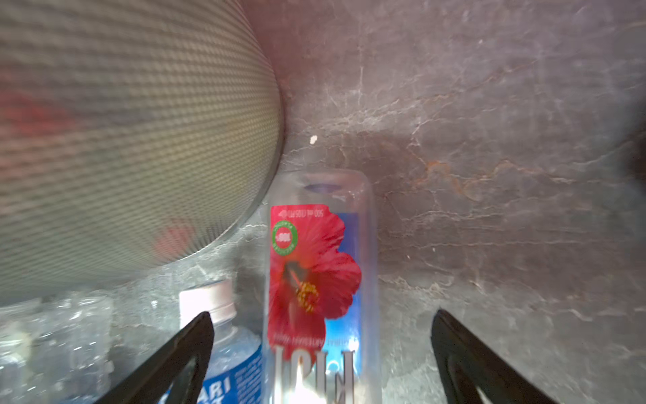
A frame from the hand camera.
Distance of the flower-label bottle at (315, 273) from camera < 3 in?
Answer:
no
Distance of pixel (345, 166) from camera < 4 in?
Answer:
no
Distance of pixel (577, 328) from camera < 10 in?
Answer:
yes
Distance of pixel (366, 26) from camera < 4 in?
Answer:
no
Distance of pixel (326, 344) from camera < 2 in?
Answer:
no
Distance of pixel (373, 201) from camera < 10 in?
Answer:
yes
